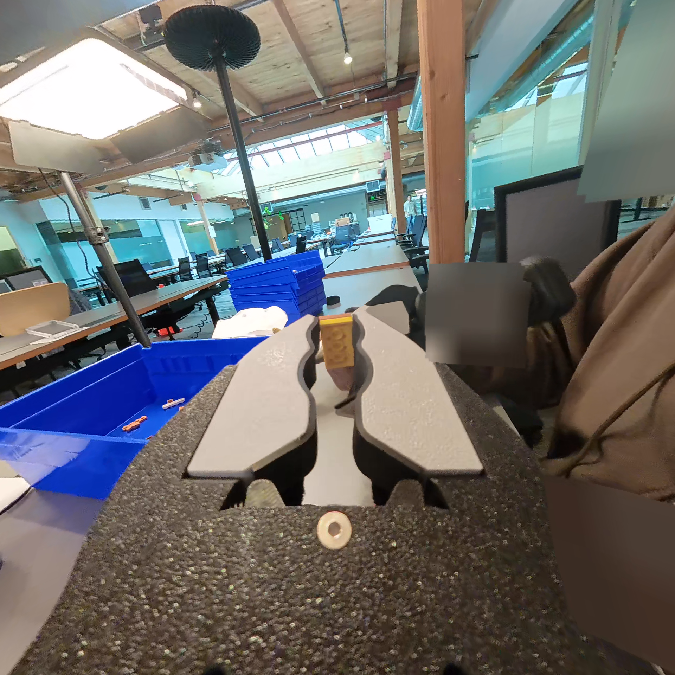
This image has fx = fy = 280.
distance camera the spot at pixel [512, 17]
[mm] 3172 mm.
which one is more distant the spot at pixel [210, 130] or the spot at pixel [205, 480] The spot at pixel [210, 130].
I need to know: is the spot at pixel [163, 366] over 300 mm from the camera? Yes.
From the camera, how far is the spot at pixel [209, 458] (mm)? 66 mm.
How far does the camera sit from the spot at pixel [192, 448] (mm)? 68 mm.
